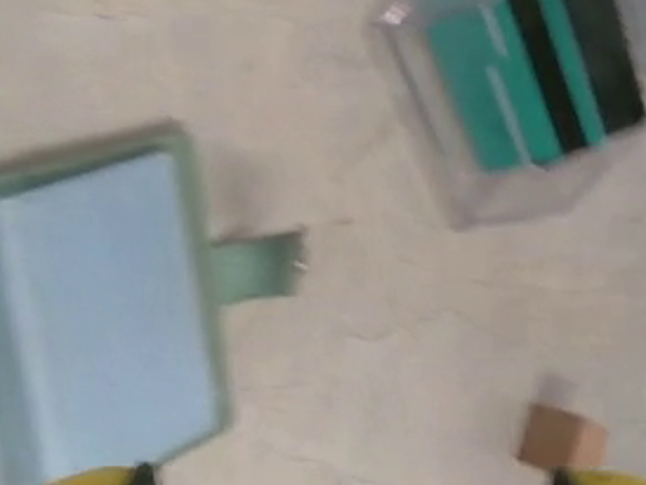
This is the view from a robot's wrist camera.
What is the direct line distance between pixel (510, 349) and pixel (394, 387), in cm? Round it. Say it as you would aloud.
nine centimetres
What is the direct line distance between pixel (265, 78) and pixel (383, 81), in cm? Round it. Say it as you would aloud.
six centimetres
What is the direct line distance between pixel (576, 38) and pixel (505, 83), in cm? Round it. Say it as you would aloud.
three centimetres
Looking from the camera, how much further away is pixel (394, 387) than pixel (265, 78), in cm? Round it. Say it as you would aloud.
seven centimetres
